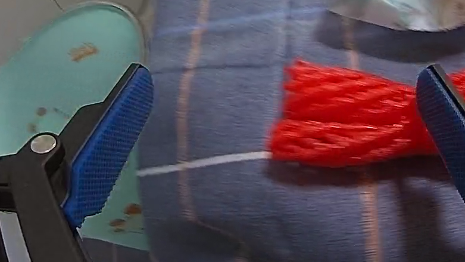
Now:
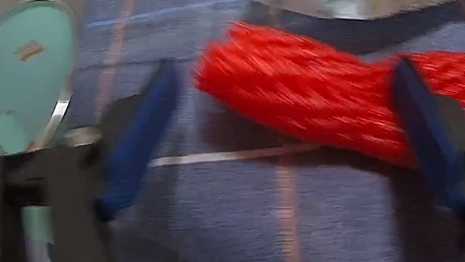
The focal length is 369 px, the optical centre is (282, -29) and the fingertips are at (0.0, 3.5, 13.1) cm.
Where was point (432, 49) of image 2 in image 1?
out of view
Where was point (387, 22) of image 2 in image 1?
[450, 34]
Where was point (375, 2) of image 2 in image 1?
[442, 16]
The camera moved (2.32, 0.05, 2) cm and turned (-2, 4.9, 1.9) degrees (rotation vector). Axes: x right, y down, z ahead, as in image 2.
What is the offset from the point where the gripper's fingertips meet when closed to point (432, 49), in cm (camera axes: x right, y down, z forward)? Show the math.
Match in image 1: out of view, so can't triangulate
Estimated depth ~ 14.5 cm
Right of the camera ~ 6.4 cm
Down from the camera ~ 3.3 cm
From the fingertips = (right, down, depth) - fingertips = (6.4, 3.3, 14.5) - (0.0, 3.5, 13.1) = (6.4, -0.2, 1.4) cm
Between the fingers? no
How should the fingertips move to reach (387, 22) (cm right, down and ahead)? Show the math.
Match in image 1: (450, 34)
Lens distortion: too large to triangulate
Estimated depth ~ 16.2 cm
Right of the camera ~ 4.8 cm
Down from the camera ~ 2.4 cm
From the fingertips = (right, down, depth) - fingertips = (4.8, 2.4, 16.2) - (0.0, 3.5, 13.1) = (4.8, -1.1, 3.1) cm
Between the fingers? no
